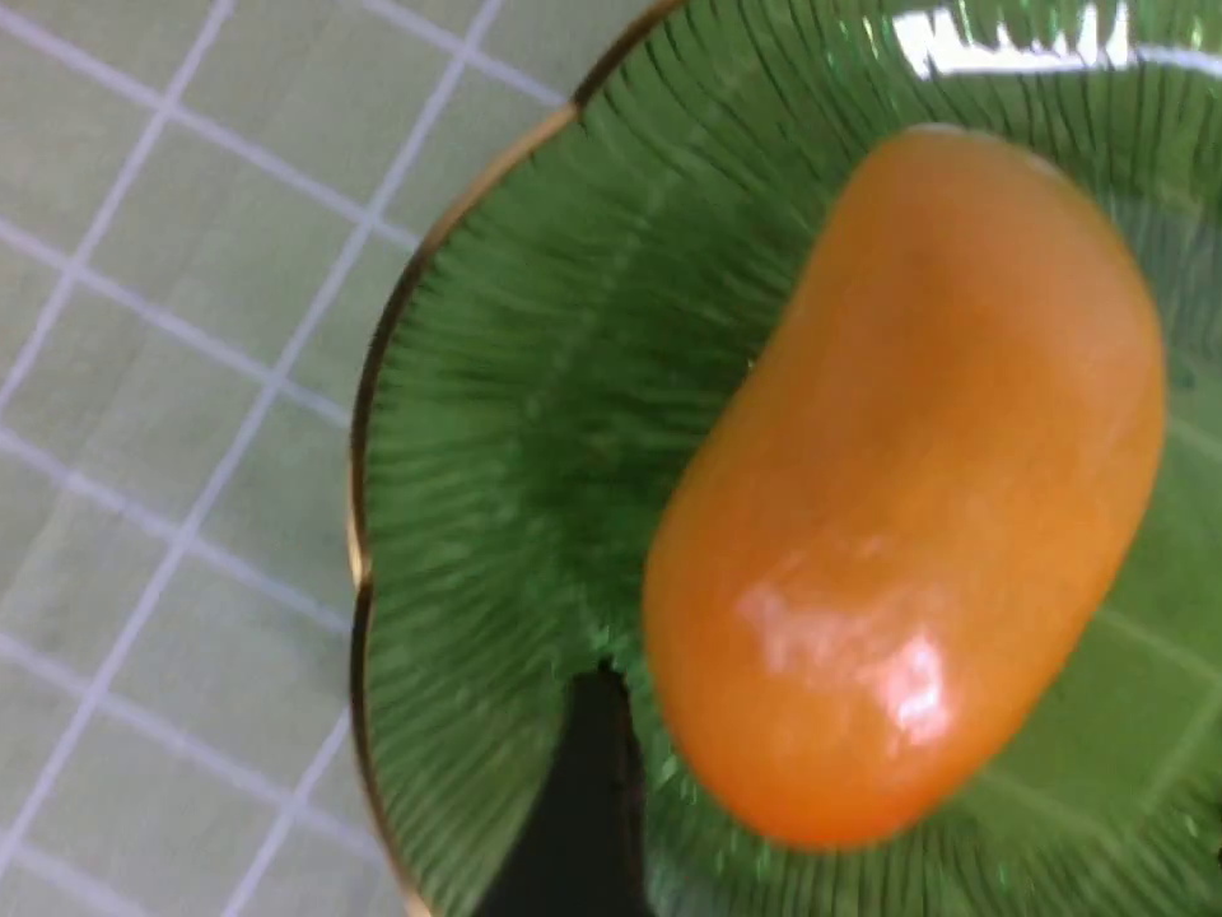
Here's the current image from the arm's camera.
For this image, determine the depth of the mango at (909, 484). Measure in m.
The mango at (909, 484) sits about 0.153 m away.
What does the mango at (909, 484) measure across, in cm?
My estimate is 5.8 cm.
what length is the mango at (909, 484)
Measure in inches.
Looks like 4.0 in.
